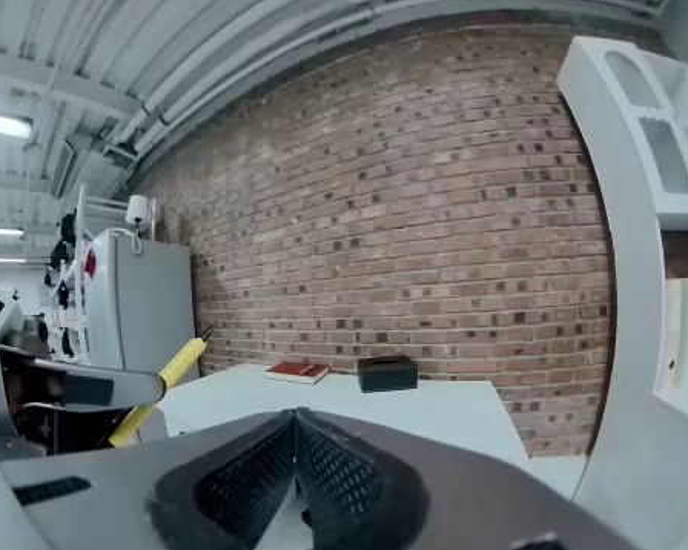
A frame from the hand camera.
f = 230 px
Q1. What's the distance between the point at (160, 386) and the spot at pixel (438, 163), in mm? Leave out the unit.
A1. 1076

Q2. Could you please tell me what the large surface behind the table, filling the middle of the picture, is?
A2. It is a brick wall.

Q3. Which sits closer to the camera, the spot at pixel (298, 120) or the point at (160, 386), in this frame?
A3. point at (160, 386)

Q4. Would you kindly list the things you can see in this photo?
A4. White table, red book, black box, brick wall, grey fridge-like cabinet, yellow pointed object, white shelving, ceiling pipes, lights, gripper

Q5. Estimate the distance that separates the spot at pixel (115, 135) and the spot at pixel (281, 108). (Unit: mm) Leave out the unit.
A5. 1534

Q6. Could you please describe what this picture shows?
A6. A wide-angle view past a dark gripper shows a white table with a red book and a black box against a brick wall, with white shelving to the right and a yellow pointed object and a tall grey cabinet to the left.

